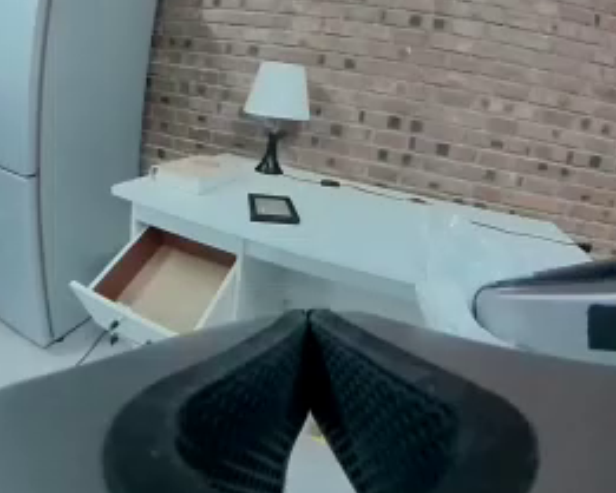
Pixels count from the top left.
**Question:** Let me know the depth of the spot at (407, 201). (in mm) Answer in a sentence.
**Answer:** The spot at (407, 201) is at a depth of 1122 mm.

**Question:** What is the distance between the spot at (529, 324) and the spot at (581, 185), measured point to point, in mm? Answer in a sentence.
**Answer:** The straight-line distance between the spot at (529, 324) and the spot at (581, 185) is 1271 mm.

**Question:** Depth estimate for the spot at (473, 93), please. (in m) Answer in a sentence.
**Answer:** The camera sees the spot at (473, 93) at a depth of 1.04 m.

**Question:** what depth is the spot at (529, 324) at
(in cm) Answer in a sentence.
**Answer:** Looking through the camera, the spot at (529, 324) is about 16 cm away.

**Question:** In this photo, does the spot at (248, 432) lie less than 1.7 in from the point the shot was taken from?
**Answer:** no

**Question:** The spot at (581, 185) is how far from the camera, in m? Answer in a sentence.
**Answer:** The distance from the camera to the spot at (581, 185) is 1.08 m.

